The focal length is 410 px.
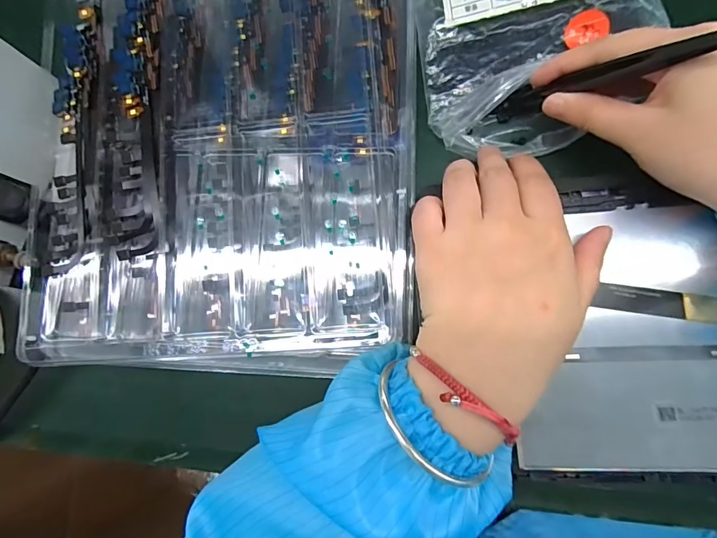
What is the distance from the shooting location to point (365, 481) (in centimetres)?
17.4

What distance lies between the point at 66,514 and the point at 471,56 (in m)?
0.854

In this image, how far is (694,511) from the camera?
233mm

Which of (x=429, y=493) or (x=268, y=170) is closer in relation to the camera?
(x=429, y=493)

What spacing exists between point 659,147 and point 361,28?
0.173 meters

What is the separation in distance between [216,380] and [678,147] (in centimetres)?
35.8

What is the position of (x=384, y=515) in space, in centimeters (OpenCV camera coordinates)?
(1.0, 9.9, 17.0)

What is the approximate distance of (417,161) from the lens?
10.43 inches

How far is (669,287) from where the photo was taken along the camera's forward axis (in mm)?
233

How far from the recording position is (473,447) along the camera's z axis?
0.573 ft

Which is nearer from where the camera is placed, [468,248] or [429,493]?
[429,493]

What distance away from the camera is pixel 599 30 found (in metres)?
0.254

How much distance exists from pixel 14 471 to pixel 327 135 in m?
0.652

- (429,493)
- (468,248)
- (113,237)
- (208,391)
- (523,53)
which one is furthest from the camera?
(208,391)

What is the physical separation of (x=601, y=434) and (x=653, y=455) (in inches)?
0.96

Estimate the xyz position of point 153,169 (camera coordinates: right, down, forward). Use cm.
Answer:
(-12.3, -6.0, 23.5)

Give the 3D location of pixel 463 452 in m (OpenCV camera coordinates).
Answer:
(0.042, 0.074, 0.172)

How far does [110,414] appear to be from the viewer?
0.957 feet

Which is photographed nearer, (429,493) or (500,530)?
(429,493)

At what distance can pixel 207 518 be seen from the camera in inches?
8.53

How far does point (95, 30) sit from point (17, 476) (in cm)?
61.3

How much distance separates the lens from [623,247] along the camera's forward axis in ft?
0.827

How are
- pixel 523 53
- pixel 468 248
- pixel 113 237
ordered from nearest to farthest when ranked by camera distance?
pixel 468 248 → pixel 113 237 → pixel 523 53
